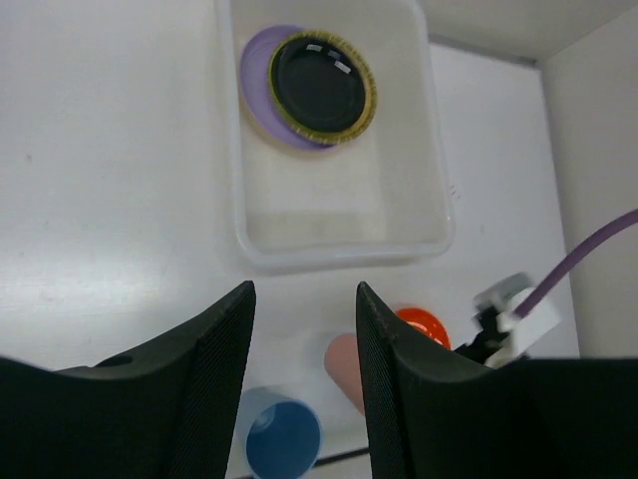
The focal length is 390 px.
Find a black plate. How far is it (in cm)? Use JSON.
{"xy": [317, 84], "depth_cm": 57.6}
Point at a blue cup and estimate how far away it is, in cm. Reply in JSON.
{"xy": [277, 429], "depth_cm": 48.9}
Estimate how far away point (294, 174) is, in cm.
59.8
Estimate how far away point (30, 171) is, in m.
0.463
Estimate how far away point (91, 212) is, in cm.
48.3
